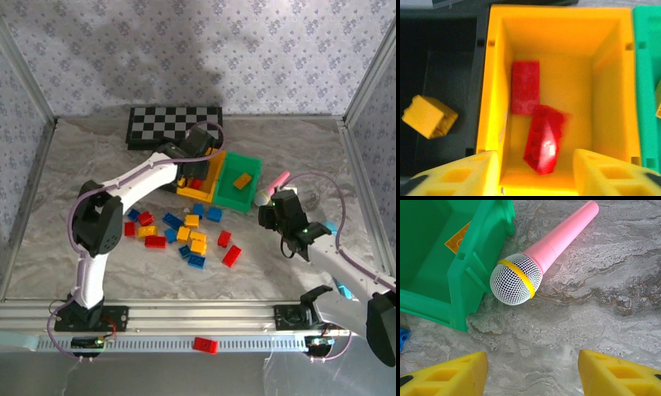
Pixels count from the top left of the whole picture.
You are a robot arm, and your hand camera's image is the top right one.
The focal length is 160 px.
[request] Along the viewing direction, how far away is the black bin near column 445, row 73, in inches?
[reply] 8.4 inches.
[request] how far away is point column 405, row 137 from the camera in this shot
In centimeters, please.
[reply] 18.7 centimeters.
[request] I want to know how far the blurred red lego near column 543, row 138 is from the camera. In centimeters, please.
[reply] 14.8 centimeters.
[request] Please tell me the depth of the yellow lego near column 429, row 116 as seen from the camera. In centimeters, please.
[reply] 17.4 centimeters.
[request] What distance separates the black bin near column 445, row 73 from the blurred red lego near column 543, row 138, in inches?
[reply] 6.3 inches.
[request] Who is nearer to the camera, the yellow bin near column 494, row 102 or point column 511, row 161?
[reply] The yellow bin near column 494, row 102.
